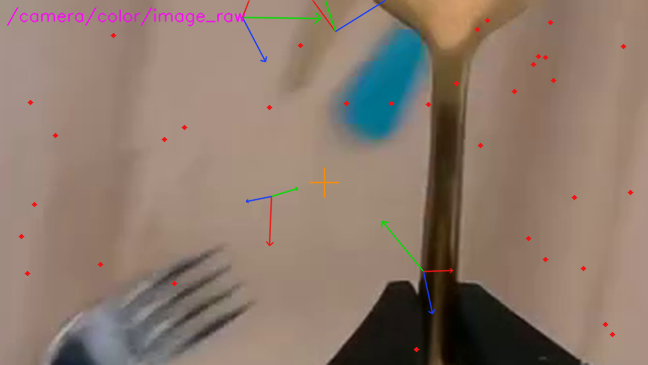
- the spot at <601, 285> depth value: 21.4 cm
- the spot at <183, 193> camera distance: 20.7 cm
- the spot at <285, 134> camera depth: 21.0 cm
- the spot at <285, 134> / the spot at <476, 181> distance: 6.5 cm
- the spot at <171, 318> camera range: 20.4 cm
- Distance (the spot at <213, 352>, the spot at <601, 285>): 13.3 cm
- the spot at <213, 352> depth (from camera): 20.5 cm
